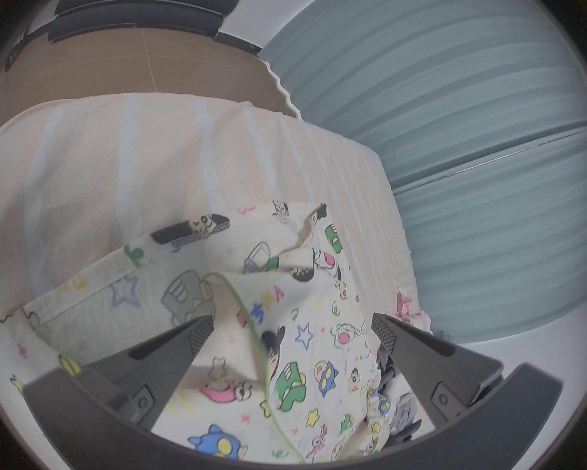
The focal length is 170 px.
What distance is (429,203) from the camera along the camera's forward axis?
934mm

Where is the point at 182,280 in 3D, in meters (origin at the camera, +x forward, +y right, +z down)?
(0.105, -0.080, 0.033)

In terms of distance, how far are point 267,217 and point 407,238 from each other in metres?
1.28

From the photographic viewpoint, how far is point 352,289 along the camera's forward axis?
0.27 m

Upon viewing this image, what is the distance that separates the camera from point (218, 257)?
0.438ft

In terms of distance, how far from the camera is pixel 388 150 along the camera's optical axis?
37.70 inches

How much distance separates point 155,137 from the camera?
0.11 metres

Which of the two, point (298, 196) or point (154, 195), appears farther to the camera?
point (298, 196)

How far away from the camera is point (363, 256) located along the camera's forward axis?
1.134 feet

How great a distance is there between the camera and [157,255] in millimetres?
96

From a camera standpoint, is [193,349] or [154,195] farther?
[154,195]

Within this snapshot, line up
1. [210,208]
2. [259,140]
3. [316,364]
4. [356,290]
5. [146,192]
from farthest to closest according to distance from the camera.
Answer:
[356,290] > [259,140] > [316,364] > [210,208] > [146,192]

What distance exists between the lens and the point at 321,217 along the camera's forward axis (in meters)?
0.25

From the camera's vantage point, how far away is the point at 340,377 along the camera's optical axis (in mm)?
200

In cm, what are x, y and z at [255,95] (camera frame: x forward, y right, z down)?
(90.1, -25.2, -92.5)

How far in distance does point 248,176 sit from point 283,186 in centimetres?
5.2

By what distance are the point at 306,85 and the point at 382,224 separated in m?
1.27

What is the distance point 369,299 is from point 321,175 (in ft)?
0.89

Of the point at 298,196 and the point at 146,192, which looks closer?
the point at 146,192

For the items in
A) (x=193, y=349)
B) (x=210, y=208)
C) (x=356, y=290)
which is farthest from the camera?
(x=356, y=290)

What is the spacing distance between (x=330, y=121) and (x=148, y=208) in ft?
4.43

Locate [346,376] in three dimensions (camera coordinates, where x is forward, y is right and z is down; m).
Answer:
(0.212, 0.086, 0.226)

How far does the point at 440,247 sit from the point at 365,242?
1.09 m
